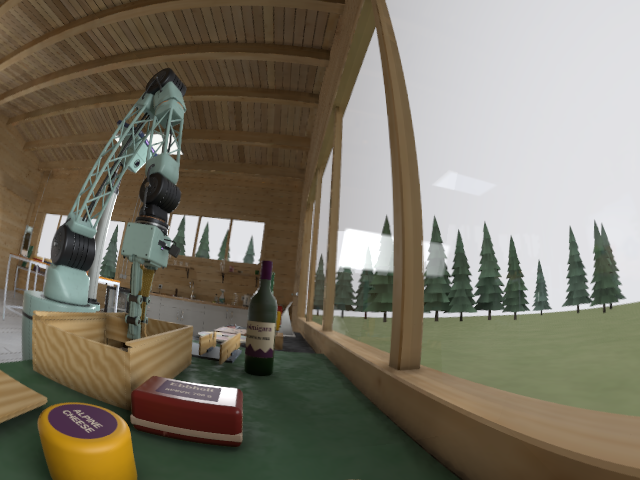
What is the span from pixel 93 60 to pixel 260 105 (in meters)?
2.914

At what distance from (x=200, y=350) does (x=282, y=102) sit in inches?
150.04

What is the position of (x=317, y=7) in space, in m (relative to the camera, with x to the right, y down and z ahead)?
(-0.023, -2.103, 1.751)

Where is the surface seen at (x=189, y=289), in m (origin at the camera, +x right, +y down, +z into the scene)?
(-2.539, 0.963, 4.675)

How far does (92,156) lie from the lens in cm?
456.6

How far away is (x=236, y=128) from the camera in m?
4.331

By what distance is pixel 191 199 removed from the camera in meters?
5.115

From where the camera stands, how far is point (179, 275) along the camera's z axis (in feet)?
15.442

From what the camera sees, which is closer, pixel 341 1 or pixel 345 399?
pixel 345 399

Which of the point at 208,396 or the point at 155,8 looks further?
the point at 155,8

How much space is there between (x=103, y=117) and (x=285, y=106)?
12.483 feet

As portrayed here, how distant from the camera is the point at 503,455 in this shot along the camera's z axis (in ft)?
0.457

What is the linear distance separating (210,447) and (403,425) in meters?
0.283

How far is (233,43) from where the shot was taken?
2.488 meters

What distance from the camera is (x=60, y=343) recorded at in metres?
0.242

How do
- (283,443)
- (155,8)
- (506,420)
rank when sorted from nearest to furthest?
(506,420) → (283,443) → (155,8)

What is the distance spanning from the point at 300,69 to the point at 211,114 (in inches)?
74.06

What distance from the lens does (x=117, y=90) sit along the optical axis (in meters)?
3.165

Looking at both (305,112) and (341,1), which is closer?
(341,1)

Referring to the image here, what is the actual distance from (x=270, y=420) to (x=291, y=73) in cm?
386.2

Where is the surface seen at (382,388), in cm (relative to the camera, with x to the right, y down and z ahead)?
(11.8, 28.0, 43.7)

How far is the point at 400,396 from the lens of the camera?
0.363 m

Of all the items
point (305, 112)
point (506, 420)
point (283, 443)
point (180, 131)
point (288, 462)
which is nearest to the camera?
point (506, 420)
